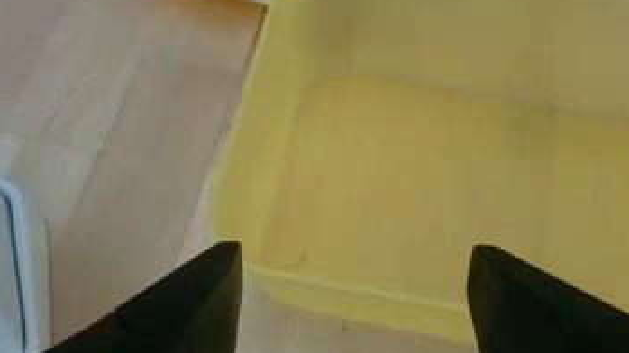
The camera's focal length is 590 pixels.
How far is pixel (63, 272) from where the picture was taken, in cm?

22.5cm

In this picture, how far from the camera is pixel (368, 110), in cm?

25.9cm

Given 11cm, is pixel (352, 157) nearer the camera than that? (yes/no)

No

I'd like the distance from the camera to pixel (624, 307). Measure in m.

0.224m

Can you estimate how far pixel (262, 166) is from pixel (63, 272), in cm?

8.8cm

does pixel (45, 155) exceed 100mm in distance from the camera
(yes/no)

Yes

